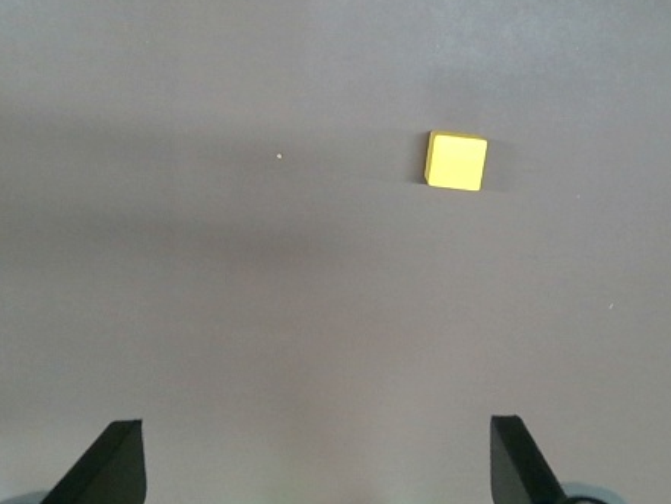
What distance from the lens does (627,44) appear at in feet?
1.786

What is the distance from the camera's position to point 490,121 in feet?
1.897

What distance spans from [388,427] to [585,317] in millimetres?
254

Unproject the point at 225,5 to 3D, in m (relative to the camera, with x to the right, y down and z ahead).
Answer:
(-0.107, -0.242, 0.565)

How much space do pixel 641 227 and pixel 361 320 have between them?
0.311 m

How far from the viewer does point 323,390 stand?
68.6cm

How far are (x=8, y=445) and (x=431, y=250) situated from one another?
56.9cm

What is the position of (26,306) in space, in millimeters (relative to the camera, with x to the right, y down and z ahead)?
(-352, 62, 685)

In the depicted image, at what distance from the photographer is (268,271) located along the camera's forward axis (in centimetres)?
64.7

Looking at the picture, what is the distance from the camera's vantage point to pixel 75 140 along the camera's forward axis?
62.0cm

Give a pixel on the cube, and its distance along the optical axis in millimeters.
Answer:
(455, 160), 547 millimeters

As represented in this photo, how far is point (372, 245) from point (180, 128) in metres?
0.234

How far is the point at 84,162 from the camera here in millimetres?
626

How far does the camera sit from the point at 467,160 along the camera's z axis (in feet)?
1.790

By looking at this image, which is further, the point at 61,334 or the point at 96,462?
the point at 61,334

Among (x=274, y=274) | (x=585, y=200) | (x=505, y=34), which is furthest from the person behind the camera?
(x=274, y=274)

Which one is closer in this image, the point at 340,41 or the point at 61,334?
the point at 340,41

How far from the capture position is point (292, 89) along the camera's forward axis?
585 mm
